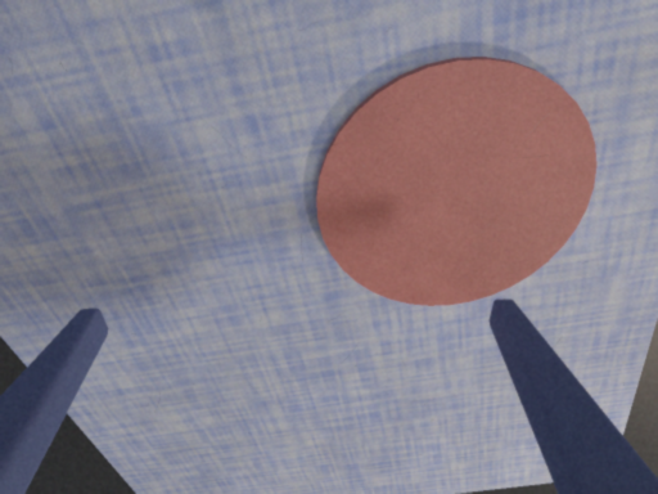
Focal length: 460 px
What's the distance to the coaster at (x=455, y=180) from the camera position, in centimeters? ~16.0 centimeters
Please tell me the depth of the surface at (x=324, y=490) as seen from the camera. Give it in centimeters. ~28.6 centimeters
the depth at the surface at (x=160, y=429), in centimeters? ~24.7 centimeters
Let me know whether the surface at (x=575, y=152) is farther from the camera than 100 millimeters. yep
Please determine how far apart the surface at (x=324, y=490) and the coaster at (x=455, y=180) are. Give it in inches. ~8.7 inches
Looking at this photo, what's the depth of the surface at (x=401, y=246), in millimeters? ~175 millimeters
